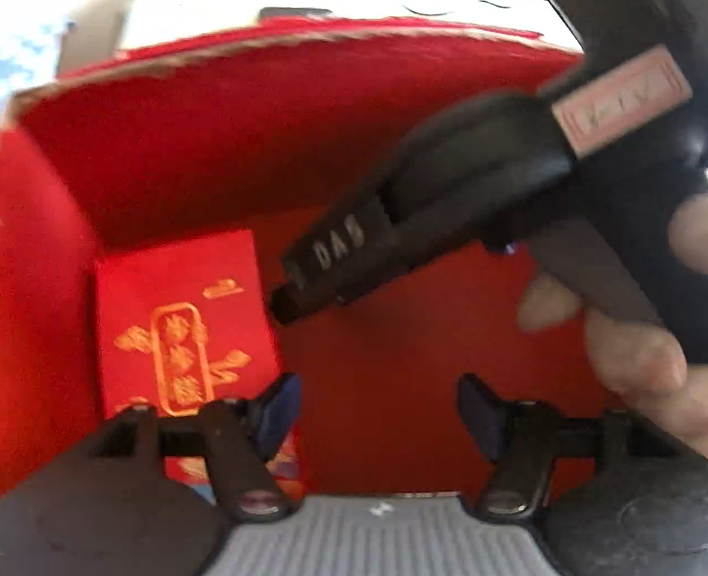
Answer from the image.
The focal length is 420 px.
[request] camera distance: the spot at (374, 397) less than the spot at (548, 32)?
[reply] Yes
[request] Work out how far the spot at (515, 467) is from the camera's viewpoint. [metres] No need to be exact.
[reply] 0.07 meters
[request] Looking at this photo, is the spot at (487, 528) or the spot at (137, 44) farther from where the picture was taken?
[reply] The spot at (137, 44)
[request] Which is the closer of the two, the spot at (80, 521) or the spot at (309, 359)?
[reply] The spot at (80, 521)
[request] I want to know how far the spot at (487, 528) is from the spot at (548, 32). [metres] No need to be exact.
[reply] 0.45 meters
